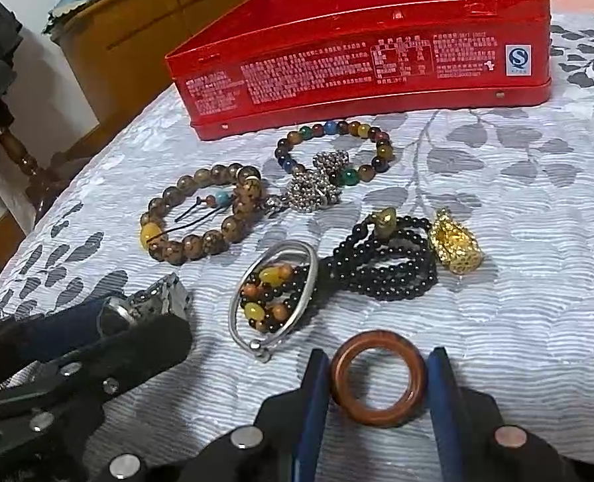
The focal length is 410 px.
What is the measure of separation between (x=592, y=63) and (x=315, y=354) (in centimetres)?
28.6

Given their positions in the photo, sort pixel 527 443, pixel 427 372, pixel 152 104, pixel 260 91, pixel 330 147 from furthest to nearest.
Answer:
pixel 152 104, pixel 260 91, pixel 330 147, pixel 427 372, pixel 527 443

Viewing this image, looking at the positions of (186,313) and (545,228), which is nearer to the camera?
(545,228)

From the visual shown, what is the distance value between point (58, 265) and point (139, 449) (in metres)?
0.161

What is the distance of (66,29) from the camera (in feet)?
4.354

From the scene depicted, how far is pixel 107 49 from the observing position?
1308mm

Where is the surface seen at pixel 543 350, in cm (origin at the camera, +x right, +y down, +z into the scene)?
(7.5, 3.4, 10.7)

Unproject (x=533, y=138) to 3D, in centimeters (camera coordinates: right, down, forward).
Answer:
(11.8, -5.5, 17.9)

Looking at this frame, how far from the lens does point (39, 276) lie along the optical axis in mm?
241

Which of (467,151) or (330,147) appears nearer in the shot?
(467,151)

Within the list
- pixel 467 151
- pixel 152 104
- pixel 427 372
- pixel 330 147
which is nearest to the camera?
pixel 427 372

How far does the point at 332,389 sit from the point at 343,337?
0.079ft

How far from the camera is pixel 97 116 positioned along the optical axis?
175.5 centimetres

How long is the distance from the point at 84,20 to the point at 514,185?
163.7 centimetres

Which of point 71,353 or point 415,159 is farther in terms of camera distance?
point 415,159

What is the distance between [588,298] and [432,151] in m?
0.110

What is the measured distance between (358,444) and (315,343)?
40 millimetres

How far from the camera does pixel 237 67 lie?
238mm

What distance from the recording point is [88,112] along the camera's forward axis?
68.65 inches

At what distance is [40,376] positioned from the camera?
9.7 cm

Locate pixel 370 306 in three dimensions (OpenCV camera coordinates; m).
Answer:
(0.026, 0.023, 0.143)

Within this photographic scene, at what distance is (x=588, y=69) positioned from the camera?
21.7 cm

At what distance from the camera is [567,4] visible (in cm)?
52.3
